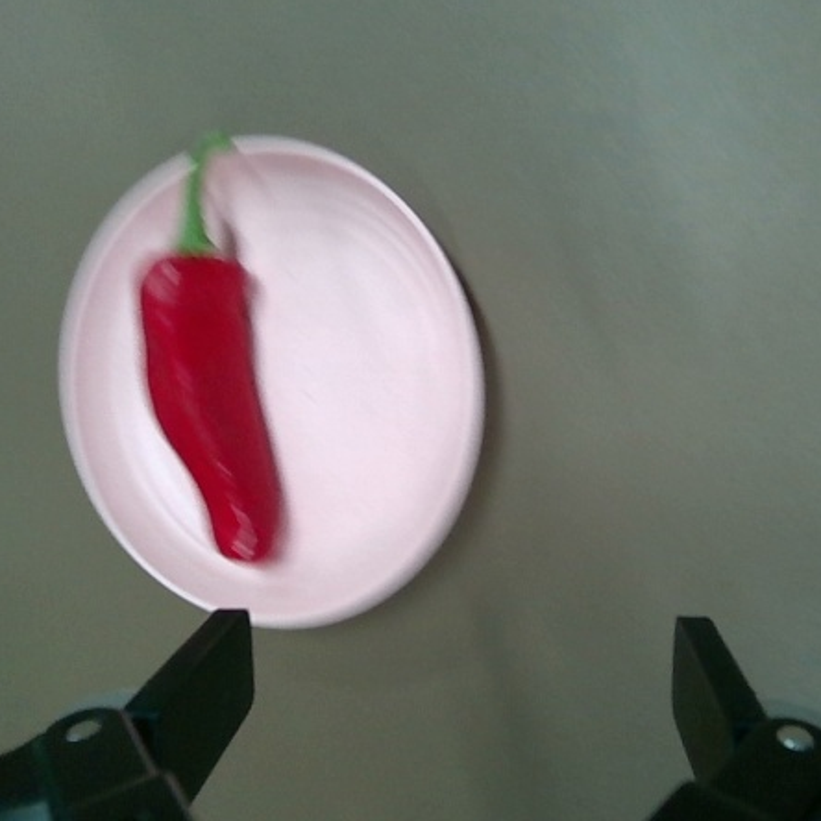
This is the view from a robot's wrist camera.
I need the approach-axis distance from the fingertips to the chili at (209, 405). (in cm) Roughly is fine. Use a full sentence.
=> The approach-axis offset between the TCP and the chili at (209, 405) is 13 cm.
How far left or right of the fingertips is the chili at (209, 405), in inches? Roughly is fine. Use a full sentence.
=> Compared with the fingertips, the chili at (209, 405) sits off to the side by 4 in left.
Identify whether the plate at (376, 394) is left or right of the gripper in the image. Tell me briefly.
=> The plate at (376, 394) lies to the gripper's left.
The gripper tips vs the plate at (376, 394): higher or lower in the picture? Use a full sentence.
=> The gripper tips are lower in the picture.
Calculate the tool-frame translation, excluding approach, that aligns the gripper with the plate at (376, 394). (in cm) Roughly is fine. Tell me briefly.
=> Move 5 cm left and 5 cm up.
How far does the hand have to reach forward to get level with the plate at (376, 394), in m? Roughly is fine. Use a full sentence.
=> In the pointing direction, the distance still to close between the jaws and the plate at (376, 394) is 0.14 m.
